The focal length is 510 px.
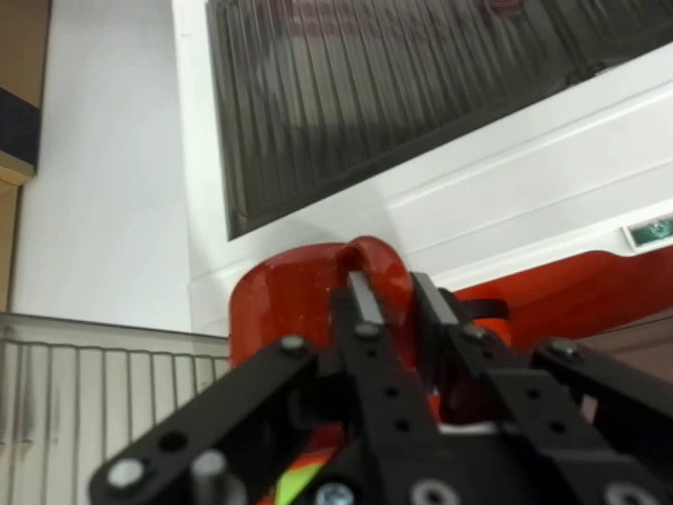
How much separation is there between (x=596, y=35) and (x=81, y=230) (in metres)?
0.987

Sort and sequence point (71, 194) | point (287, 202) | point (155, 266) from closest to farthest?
1. point (287, 202)
2. point (155, 266)
3. point (71, 194)

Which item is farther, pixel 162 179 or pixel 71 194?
pixel 71 194

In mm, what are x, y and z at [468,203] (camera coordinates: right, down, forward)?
(58, -22, 234)

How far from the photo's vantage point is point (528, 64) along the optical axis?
0.790 ft

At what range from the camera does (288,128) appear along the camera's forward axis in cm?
30.7

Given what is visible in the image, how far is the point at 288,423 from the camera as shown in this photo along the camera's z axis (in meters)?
0.119

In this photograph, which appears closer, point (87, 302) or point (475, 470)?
point (475, 470)

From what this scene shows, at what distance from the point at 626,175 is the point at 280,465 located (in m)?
0.172

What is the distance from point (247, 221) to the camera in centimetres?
30.1

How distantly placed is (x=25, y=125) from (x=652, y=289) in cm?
122.8

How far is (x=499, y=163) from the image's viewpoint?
0.232m

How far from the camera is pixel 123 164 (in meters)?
0.998

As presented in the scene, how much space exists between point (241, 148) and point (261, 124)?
0.065ft

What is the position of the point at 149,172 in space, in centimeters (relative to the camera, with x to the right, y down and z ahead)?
(-35.6, -15.2, 95.5)

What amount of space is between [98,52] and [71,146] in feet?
0.809

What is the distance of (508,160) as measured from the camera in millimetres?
230

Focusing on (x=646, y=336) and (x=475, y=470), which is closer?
(x=475, y=470)

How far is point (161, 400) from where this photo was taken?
0.795ft

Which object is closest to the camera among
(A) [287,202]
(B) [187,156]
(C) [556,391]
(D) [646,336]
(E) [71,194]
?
(C) [556,391]

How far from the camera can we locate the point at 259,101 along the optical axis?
327 millimetres

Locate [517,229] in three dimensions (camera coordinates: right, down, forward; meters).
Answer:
(0.075, -0.009, 0.221)

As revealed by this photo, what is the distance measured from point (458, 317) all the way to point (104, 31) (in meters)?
1.310
